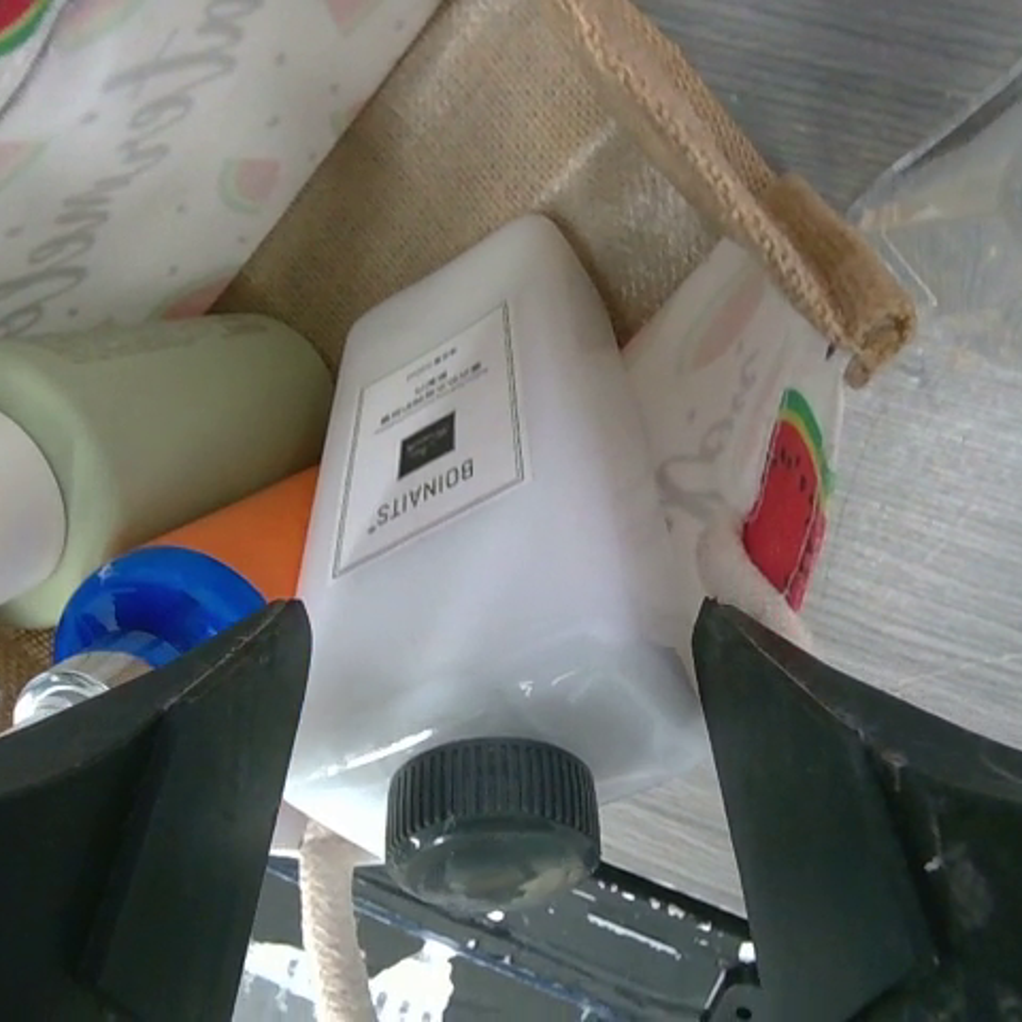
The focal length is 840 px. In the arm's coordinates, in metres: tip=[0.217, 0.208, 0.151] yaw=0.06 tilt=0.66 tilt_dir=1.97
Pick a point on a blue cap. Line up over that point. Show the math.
Blue cap: at (162, 601)
Going straight down, the gripper lands at: (500, 620)
Gap right in the image ≈ -0.071 m
Gap up in the image ≈ -0.004 m
Image right, in the arm's axes = (cos(yaw), sin(yaw)) = (cos(0.06), sin(0.06)) = (0.998, 0.060)
Image up, in the arm's axes = (-sin(yaw), cos(yaw)) = (-0.060, 0.998)
Move = gap right × image right + gap up × image up = -0.071 × (0.998, 0.060) + (-0.004) × (-0.060, 0.998) = (-0.071, -0.008) m
Goal = tip + move = (0.217, 0.208) + (-0.071, -0.008) = (0.146, 0.200) m
Distance to move = √((-0.071)² + (-0.008)²) = 0.071 m
Lined up already (within 0.02 m)? 0.071 ≥ 0.02, so no
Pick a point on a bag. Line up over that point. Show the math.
Bag: at (558, 107)
Going straight down, the gripper lands at: (500, 620)
Gap right in the image ≈ -0.016 m, ignoring height (the point only appears right of the landing spot because of the viewpoint)
Gap up in the image ≈ 0.112 m
Image right, in the arm's axes = (cos(yaw), sin(yaw)) = (cos(0.06), sin(0.06)) = (0.998, 0.060)
Image up, in the arm's axes = (-sin(yaw), cos(yaw)) = (-0.060, 0.998)
Move = gap right × image right + gap up × image up = -0.016 × (0.998, 0.060) + 0.112 × (-0.060, 0.998) = (-0.023, 0.111) m
Goal = tip + move = (0.217, 0.208) + (-0.023, 0.111) = (0.194, 0.319) m
Distance to move = √((-0.023)² + 0.111²) = 0.113 m
Lined up already (within 0.02 m)? 0.113 ≥ 0.02, so no
